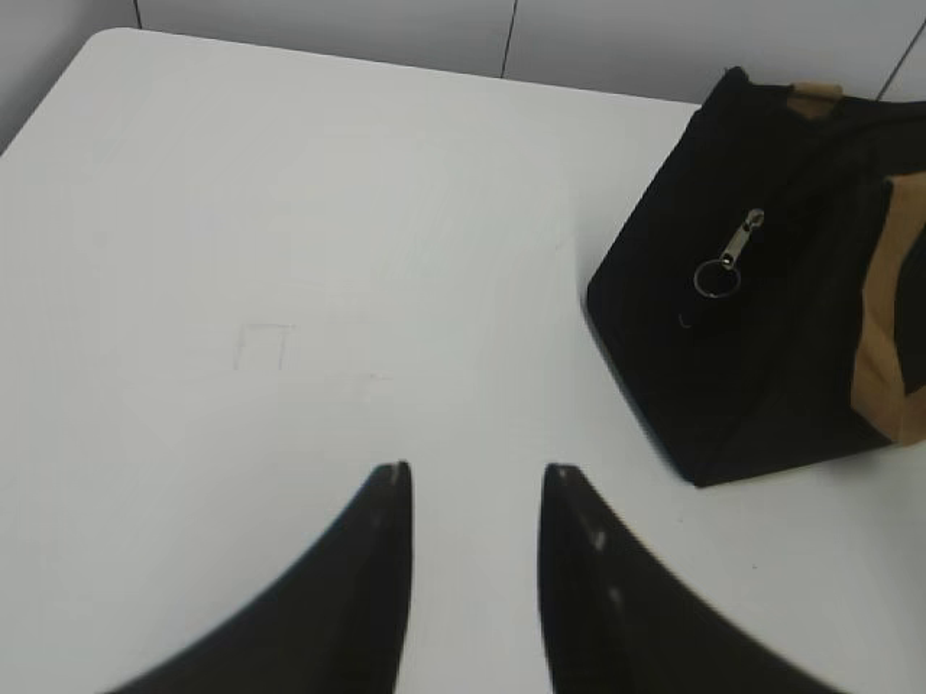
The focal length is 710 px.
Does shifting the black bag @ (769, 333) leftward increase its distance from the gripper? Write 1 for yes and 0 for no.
0
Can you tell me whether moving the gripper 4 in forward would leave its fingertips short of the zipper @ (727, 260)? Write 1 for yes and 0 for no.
1
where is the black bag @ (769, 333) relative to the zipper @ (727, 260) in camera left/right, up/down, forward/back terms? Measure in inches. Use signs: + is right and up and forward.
(0.5, -1.4, -0.7)
